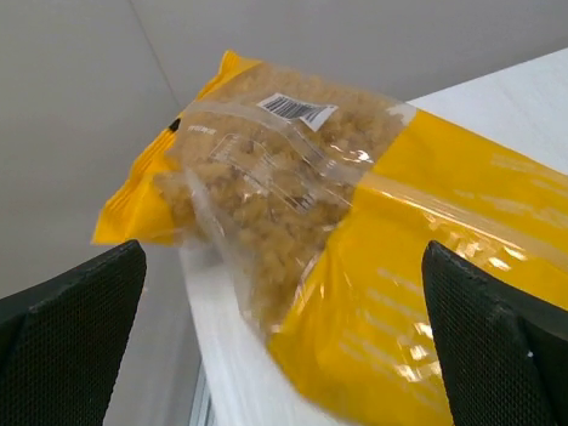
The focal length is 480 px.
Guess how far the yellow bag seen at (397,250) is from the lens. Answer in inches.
approximately 8.3 inches
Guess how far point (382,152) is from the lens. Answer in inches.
approximately 9.7 inches
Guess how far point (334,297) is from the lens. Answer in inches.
approximately 8.3 inches
